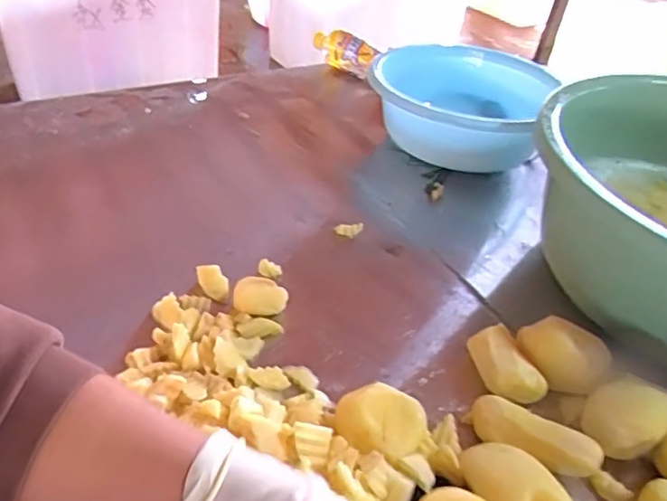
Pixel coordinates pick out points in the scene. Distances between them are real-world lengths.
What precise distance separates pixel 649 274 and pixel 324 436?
11.05 inches

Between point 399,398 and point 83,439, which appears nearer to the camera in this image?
point 83,439

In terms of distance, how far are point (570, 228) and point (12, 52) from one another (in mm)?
1959

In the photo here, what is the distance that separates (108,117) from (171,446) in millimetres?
630

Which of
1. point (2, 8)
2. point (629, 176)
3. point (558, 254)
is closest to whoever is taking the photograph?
point (558, 254)

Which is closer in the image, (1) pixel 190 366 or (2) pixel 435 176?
(1) pixel 190 366

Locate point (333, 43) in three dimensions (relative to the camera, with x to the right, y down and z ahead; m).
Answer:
(-0.001, -0.337, 0.924)

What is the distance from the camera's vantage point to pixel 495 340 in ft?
1.586

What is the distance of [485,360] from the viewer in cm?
48.1

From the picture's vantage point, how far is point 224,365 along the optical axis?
460mm

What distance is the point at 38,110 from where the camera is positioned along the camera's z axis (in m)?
0.760

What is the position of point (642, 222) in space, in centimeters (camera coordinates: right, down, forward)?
(23.6, -2.2, 43.3)

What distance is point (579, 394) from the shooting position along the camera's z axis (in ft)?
1.565

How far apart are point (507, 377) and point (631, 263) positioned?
13.6cm

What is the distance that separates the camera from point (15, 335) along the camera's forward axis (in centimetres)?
27.8

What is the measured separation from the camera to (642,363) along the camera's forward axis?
530 mm

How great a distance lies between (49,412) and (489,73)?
2.401ft

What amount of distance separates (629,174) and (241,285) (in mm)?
497

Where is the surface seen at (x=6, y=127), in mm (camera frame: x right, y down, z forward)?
(-434, -164, 753)

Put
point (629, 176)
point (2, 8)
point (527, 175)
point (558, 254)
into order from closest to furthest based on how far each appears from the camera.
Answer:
point (558, 254), point (629, 176), point (527, 175), point (2, 8)

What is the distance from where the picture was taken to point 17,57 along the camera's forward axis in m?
1.865

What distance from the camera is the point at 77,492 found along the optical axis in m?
0.273

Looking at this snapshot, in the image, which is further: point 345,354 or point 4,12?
point 4,12
